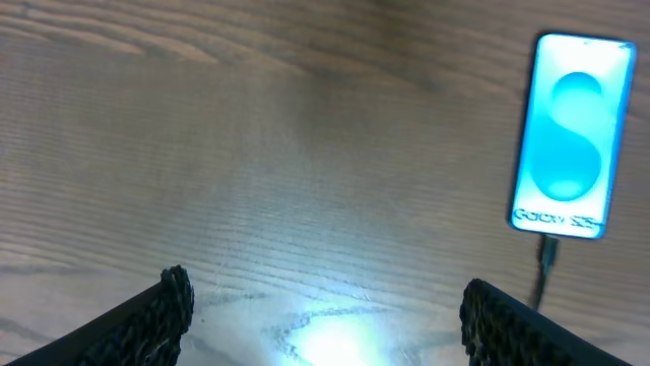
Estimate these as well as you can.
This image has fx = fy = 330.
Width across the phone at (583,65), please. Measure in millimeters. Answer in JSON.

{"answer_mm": 76}

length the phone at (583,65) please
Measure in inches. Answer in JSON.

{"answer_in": 6.2}

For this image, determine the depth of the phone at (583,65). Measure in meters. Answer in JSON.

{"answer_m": 0.258}

